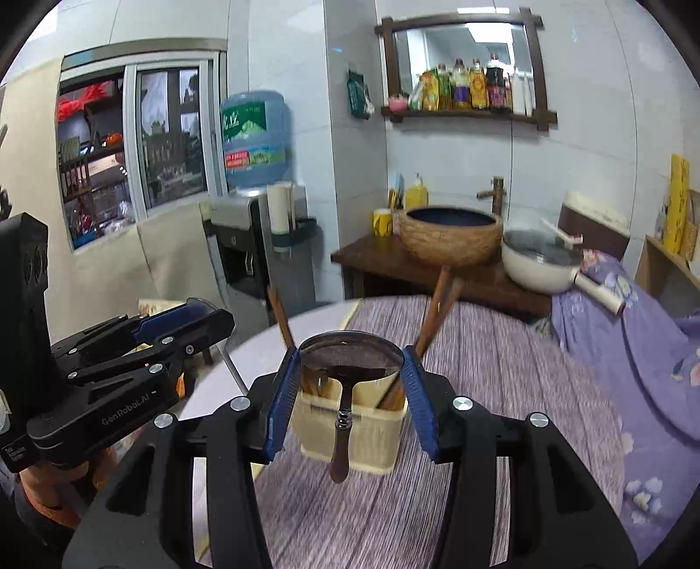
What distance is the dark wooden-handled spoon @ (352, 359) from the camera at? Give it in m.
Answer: 0.116 m
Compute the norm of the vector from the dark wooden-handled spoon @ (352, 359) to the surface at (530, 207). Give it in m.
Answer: 1.139 m
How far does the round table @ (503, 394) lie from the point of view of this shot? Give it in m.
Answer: 0.381 m
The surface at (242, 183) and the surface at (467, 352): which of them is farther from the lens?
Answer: The surface at (242, 183)
